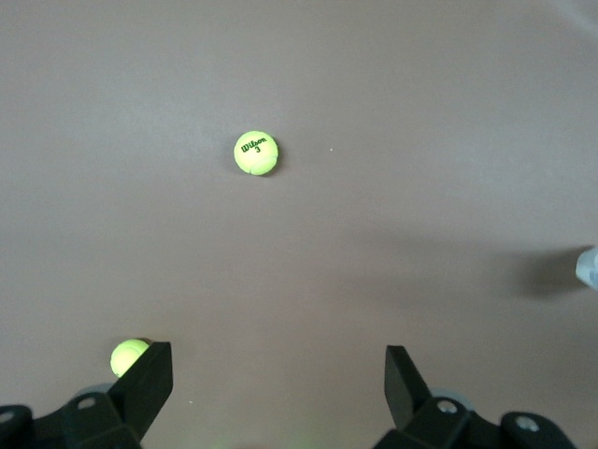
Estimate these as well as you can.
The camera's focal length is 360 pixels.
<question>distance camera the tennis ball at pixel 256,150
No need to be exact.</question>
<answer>56 cm</answer>
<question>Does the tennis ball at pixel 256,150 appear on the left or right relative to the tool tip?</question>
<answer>left</answer>
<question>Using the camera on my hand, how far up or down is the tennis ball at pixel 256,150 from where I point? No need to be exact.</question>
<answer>up: 15 cm</answer>
